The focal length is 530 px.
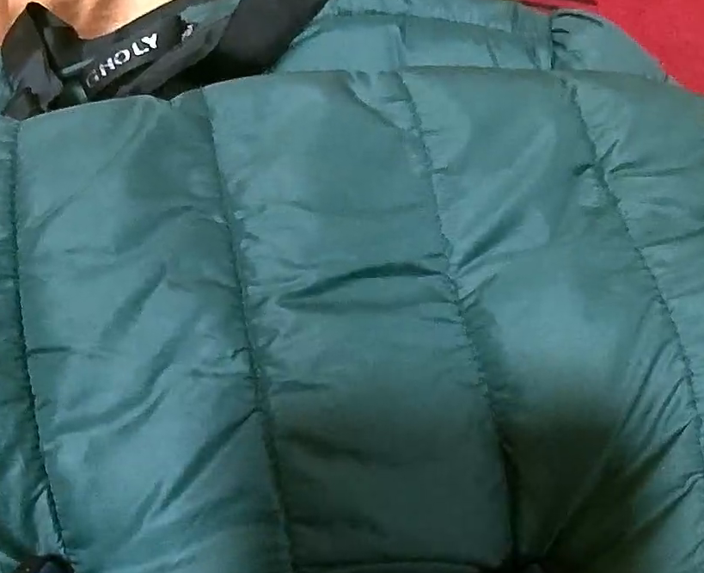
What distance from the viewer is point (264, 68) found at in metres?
0.16

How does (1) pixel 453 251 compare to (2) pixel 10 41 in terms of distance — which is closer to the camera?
(1) pixel 453 251

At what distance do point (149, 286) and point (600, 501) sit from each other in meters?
0.10

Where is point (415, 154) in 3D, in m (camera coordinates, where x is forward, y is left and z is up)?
(0.122, -0.015, 0.031)

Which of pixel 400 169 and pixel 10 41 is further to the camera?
pixel 10 41

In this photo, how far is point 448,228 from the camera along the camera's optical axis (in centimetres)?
11.6

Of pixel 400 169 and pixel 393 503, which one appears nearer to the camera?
pixel 393 503

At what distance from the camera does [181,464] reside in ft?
0.30

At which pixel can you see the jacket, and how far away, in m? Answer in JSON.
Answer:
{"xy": [280, 318], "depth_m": 0.105}

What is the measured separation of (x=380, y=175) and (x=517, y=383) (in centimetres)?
5.4

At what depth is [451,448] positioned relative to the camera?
97 millimetres

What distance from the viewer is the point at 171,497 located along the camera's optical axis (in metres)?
0.09

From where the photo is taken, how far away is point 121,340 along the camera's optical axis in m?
0.10

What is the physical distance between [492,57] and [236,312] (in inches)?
4.83

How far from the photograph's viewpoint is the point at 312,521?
0.09 meters

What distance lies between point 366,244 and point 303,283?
0.63 inches

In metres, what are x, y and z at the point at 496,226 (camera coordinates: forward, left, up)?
(0.116, -0.032, 0.014)

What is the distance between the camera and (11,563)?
0.08 meters
